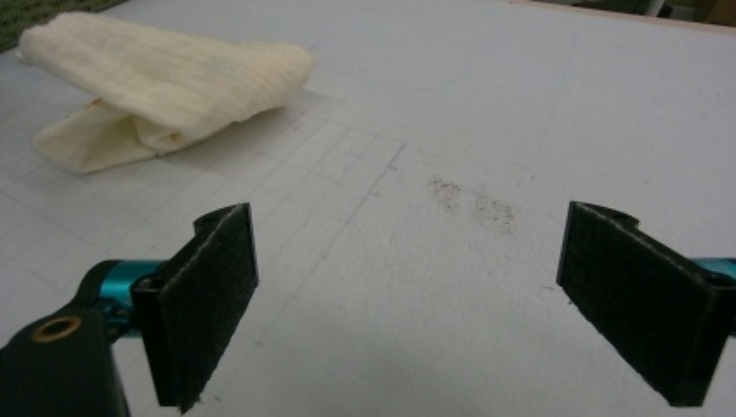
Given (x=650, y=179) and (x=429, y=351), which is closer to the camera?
(x=429, y=351)

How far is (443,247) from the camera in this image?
7.12 inches

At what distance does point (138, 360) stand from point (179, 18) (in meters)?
0.374

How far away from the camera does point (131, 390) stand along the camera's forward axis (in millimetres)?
140

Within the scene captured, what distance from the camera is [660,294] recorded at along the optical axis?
0.227ft

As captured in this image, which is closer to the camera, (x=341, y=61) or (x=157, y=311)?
(x=157, y=311)

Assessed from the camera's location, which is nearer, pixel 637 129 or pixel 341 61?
pixel 637 129

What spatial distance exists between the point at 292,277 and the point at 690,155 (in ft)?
0.778

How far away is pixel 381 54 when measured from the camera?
12.45 inches

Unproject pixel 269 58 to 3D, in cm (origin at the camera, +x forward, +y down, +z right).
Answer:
(22.4, -9.0, -5.8)

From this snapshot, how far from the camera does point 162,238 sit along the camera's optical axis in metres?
0.189

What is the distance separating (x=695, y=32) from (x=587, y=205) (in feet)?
1.203

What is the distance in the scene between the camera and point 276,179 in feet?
0.710

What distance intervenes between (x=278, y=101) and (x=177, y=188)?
0.080 m

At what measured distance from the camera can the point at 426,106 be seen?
0.262 m

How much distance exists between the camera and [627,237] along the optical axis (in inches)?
3.04

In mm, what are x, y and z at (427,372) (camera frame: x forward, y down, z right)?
(141, 61, 23)
